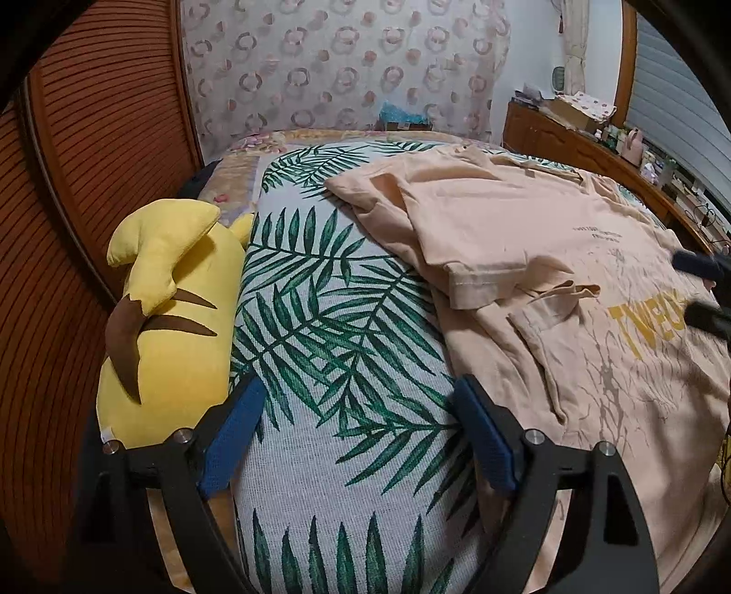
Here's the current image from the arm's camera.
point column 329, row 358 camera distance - 12.7 centimetres
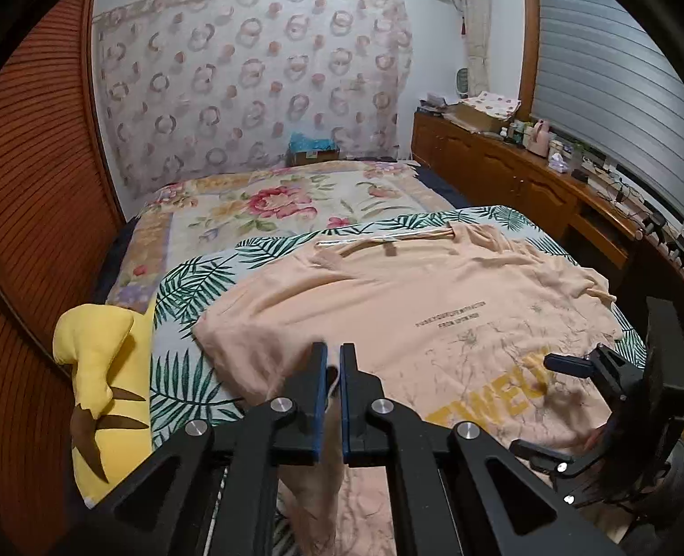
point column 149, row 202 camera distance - 96.5 centimetres
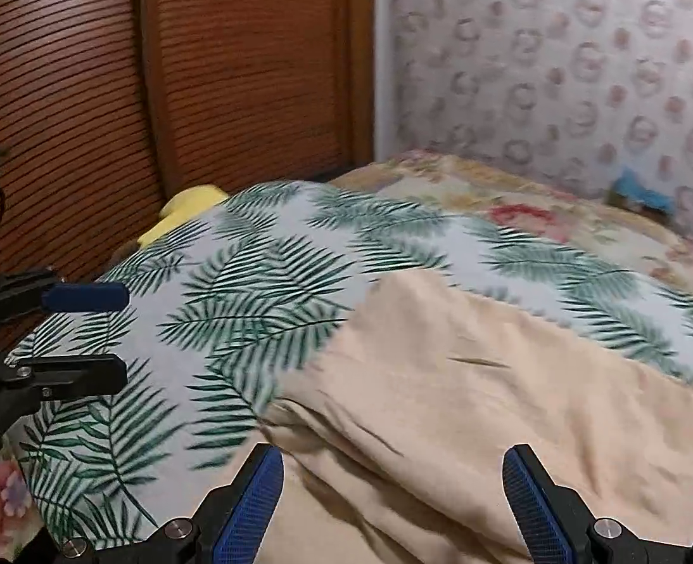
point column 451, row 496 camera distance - 11.9 centimetres
